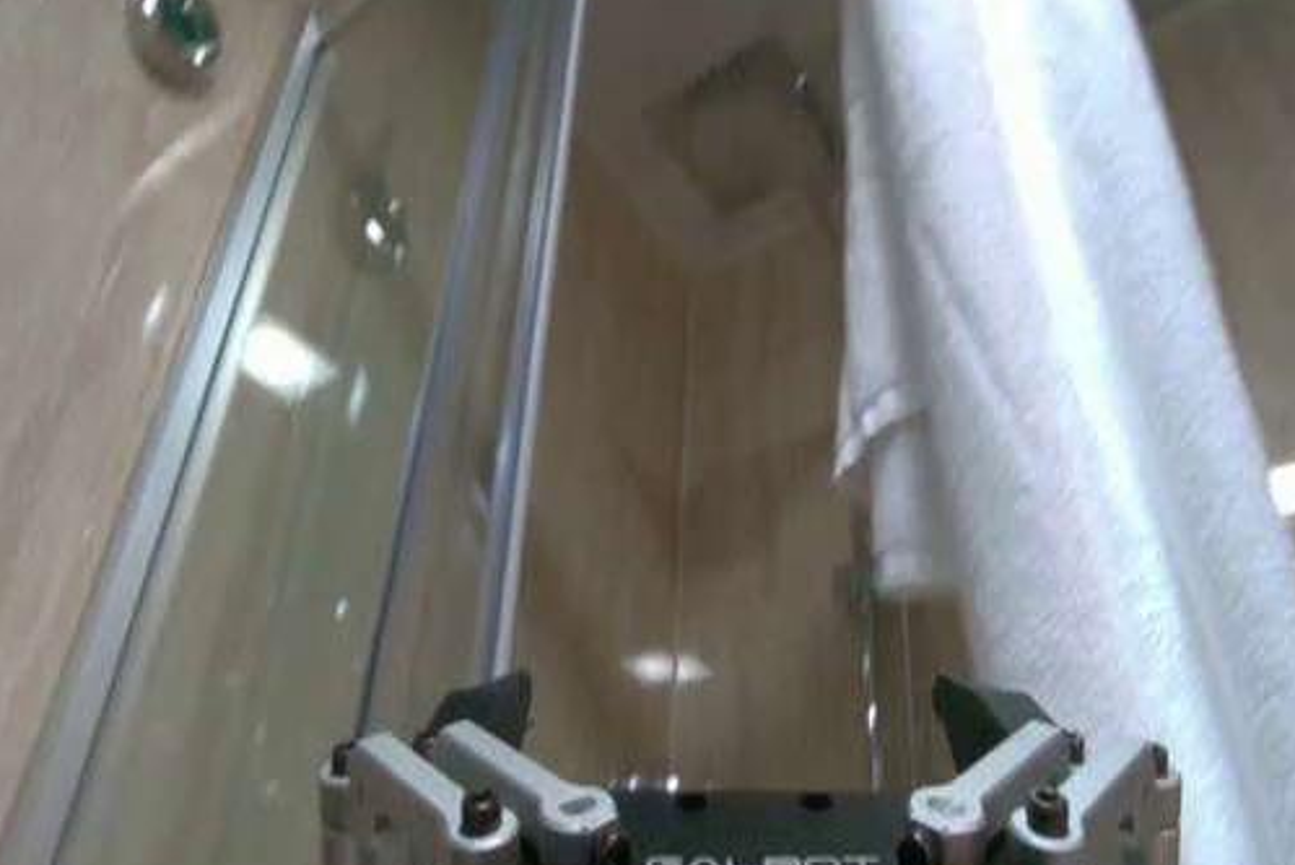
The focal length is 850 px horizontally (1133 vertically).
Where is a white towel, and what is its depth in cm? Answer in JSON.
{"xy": [1049, 429], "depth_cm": 38.9}
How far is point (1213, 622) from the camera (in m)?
0.35
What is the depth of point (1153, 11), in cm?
124.7
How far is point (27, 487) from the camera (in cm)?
70.6
